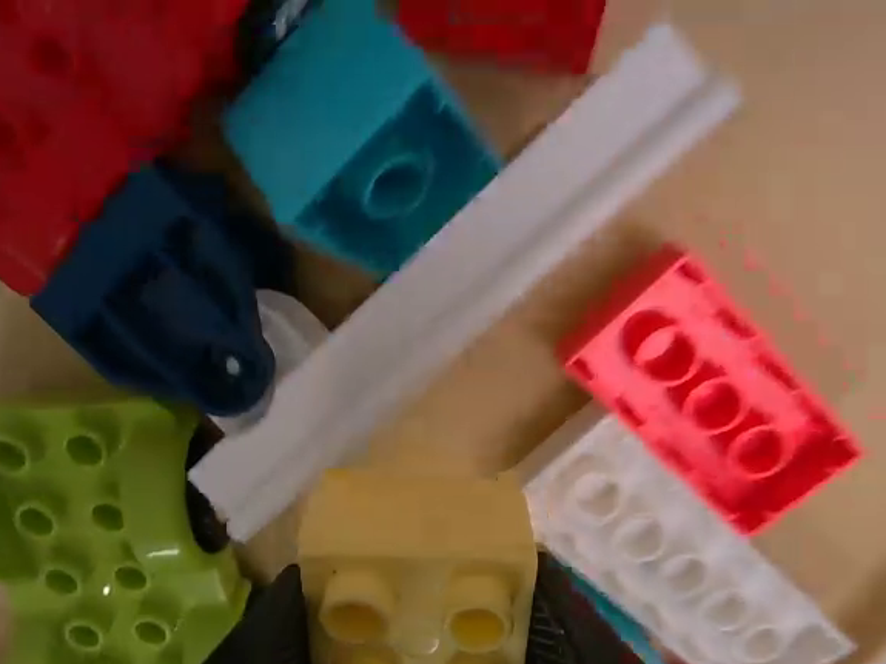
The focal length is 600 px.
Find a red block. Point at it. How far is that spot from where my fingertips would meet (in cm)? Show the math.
Where the fingertips would meet: at (415, 593), depth: about 9.5 cm
Red block: at (708, 393), depth: about 12.5 cm
Ahead = object depth - fingertip depth = 12.5 - 9.5 = 3.0 cm
Right of the fingertips: about 6.1 cm
Down from the fingertips: about -3.1 cm
Distance = sqrt(ahead^2 + right^2 + down^2) = sqrt(3.0^2 + 6.1^2 + (-3.1)^2) = 7.5 cm
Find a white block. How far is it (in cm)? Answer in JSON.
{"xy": [677, 556], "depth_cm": 13.7}
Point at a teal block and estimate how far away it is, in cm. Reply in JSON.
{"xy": [370, 154], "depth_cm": 9.4}
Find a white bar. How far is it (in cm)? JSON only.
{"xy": [476, 278], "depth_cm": 9.3}
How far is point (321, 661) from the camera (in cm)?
8.7
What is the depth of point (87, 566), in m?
0.13
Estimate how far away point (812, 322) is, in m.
0.13
